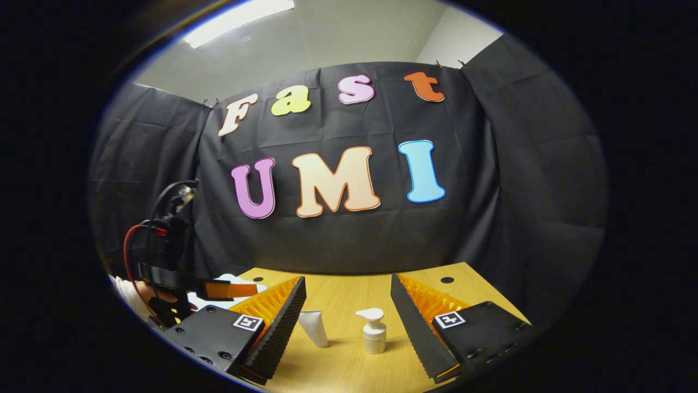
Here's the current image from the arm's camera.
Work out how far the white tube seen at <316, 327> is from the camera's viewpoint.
The distance from the camera to the white tube seen at <316, 327> is 27.9 cm.
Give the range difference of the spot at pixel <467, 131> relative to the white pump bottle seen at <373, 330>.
The depth of the spot at pixel <467, 131> exceeds that of the white pump bottle seen at <373, 330> by 45.3 cm.
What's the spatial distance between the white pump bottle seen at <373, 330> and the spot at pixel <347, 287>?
distance from the white pump bottle seen at <373, 330> to the spot at pixel <347, 287> is roughly 44.6 cm
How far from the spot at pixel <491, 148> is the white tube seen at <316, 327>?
Between the white tube seen at <316, 327> and the spot at pixel <491, 148>, the distance is 112.9 cm.
